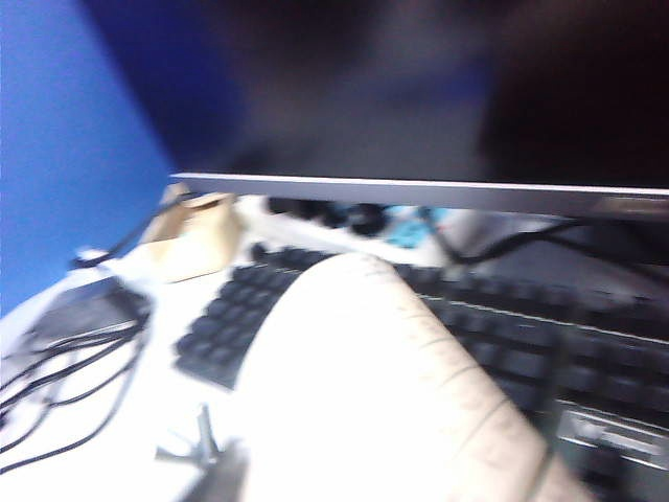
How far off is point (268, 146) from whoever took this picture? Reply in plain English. Point (268, 146) sits about 294mm away.
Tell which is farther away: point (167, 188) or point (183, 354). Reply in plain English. It would be point (167, 188).
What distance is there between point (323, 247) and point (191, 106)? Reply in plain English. I'd say 183mm.
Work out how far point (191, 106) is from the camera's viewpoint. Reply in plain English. It's roughly 303mm from the lens.
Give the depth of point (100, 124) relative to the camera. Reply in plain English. Roughly 535mm from the viewpoint.
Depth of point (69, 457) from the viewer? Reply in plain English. Maybe 381mm.
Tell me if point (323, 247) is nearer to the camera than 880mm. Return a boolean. true
